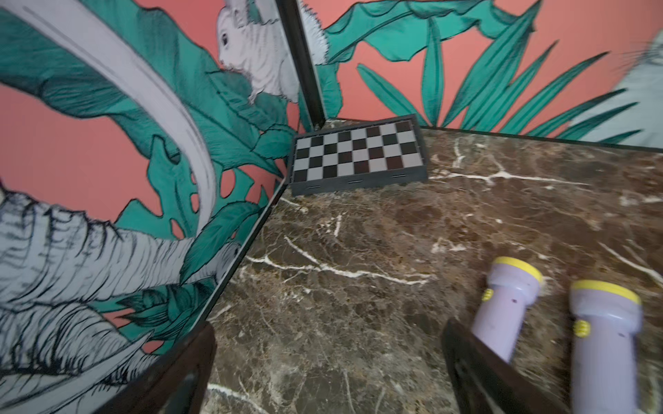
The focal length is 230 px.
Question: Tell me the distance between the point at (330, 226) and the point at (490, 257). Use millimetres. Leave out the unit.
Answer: 227

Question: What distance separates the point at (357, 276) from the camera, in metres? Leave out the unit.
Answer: 0.331

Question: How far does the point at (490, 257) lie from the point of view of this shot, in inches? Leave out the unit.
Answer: 12.1

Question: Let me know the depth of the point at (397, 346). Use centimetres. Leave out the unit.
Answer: 27.4

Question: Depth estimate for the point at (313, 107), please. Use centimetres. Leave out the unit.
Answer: 55.3

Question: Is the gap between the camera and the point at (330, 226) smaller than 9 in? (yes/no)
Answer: no

